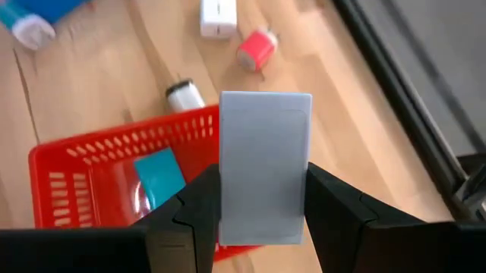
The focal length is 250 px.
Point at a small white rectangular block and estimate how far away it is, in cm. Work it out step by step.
Position in the image: (266, 117)
Endpoints: (265, 92), (265, 244)
Size in the image = 244 − 92 = 152 px
Real size ≈ 6.0 cm
Depth = focal length × real size ÷ size in the image = 250 × 6.0 ÷ 152 = 9.9 cm
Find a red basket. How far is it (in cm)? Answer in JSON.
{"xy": [85, 181], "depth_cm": 21.8}
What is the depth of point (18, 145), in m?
0.231
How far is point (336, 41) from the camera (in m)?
0.304
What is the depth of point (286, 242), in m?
0.099
